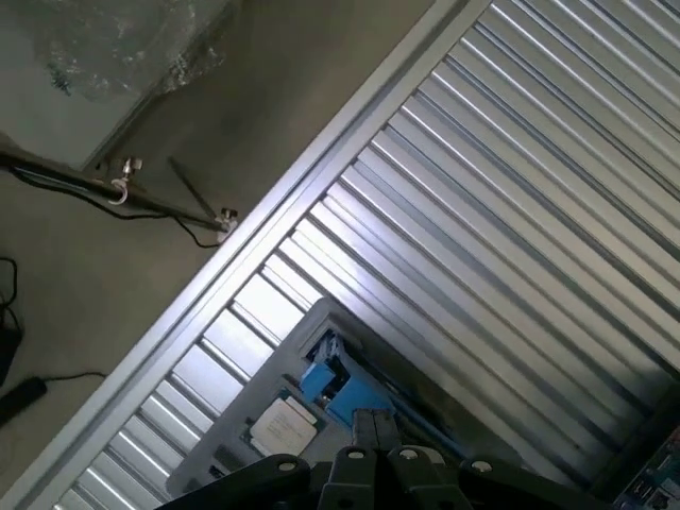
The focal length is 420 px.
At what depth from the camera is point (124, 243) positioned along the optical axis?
1.21m

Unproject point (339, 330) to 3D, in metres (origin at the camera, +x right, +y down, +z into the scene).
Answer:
(0.000, 0.052, 0.305)

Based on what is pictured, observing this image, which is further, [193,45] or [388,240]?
[193,45]

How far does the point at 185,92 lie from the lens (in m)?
1.22

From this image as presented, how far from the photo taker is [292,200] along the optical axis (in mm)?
357

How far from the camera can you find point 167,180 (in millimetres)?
1212

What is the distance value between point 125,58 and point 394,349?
1081 mm

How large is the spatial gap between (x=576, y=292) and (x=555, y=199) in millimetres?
81

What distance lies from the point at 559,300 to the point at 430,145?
16.9 cm

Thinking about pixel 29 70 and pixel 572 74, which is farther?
pixel 29 70

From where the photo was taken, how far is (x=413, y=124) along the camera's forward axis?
35.9 cm

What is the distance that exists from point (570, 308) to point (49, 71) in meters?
1.28

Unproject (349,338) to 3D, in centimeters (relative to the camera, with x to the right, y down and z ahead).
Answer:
(0.7, 5.7, 30.3)

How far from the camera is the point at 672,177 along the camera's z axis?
351mm

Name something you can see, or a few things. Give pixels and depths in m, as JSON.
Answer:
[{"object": "desk", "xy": [509, 211], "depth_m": 0.352}, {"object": "disk", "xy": [324, 380], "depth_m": 0.186}, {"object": "floor", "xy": [106, 287], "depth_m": 1.201}]

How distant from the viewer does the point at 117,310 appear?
1.20 metres

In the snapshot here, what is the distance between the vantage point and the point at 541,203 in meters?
0.35
